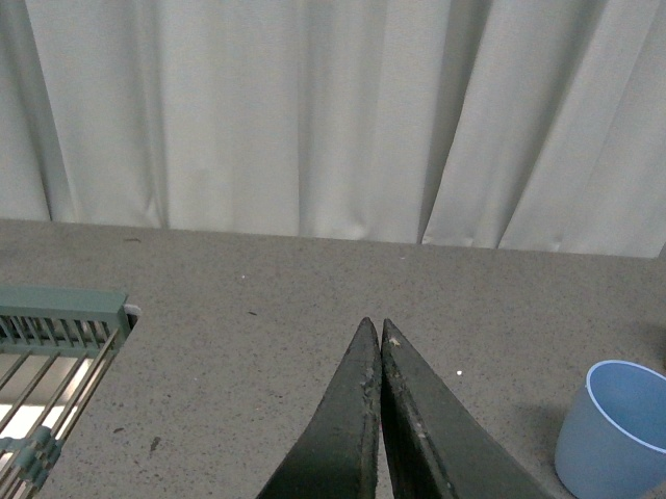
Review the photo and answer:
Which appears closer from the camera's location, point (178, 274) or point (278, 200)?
point (178, 274)

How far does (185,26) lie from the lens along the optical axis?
1.690ft

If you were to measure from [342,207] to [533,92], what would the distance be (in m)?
0.307

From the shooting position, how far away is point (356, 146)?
594 millimetres

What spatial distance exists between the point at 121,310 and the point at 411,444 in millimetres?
510

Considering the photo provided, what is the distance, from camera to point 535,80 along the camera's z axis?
1.790 ft

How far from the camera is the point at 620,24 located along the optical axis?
489 mm

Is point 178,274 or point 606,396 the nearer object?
point 606,396

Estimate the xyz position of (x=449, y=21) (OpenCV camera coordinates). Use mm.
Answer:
(145, -292, 513)

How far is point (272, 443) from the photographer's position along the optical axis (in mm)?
372

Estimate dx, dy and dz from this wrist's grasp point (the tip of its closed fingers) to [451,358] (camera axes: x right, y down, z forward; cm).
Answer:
(12.4, 9.8, 36.9)

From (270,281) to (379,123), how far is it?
0.264m

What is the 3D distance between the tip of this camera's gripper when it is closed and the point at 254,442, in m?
0.318

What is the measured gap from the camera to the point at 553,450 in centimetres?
38.4

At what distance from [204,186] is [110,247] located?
0.165 meters

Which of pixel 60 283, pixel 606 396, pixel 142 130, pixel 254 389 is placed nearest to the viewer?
pixel 606 396

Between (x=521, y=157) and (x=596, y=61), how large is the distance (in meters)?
0.145

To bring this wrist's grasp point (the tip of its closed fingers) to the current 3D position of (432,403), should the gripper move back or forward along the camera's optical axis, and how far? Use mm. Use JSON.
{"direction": "back", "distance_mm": 31}

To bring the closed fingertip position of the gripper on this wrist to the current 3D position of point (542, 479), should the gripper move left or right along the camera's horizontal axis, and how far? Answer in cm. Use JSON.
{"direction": "right", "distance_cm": 17.4}

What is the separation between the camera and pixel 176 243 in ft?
2.077

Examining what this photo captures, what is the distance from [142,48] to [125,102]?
7.6cm

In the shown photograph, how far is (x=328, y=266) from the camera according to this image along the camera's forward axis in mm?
605

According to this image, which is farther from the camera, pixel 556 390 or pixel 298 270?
pixel 298 270

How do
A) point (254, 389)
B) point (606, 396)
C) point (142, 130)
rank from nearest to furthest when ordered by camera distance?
point (606, 396)
point (254, 389)
point (142, 130)

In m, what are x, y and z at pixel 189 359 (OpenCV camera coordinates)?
(-0.154, 0.111, 0.446)

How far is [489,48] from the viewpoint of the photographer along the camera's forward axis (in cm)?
51.0

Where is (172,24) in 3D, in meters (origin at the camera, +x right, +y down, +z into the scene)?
(-0.200, -0.290, 0.514)
